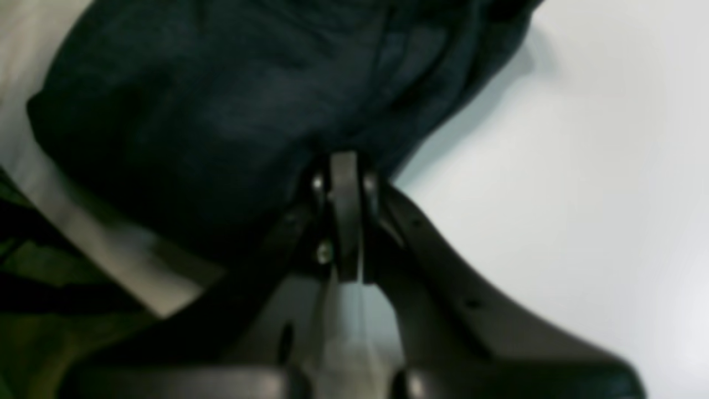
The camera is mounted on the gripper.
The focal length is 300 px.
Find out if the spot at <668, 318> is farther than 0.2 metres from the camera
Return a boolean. false
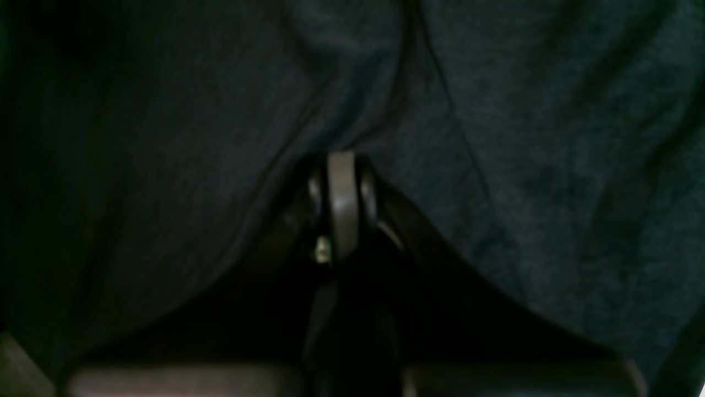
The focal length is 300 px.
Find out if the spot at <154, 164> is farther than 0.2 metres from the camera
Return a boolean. false
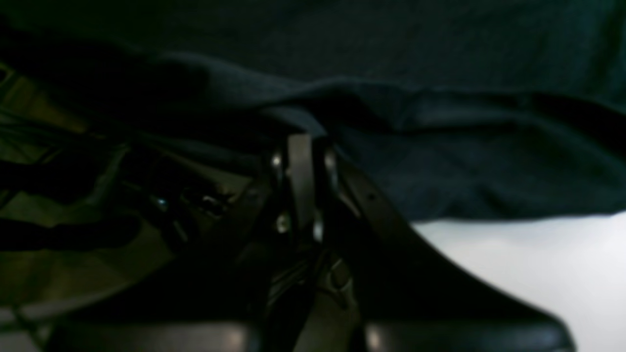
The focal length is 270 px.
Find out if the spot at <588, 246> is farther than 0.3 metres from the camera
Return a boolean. false
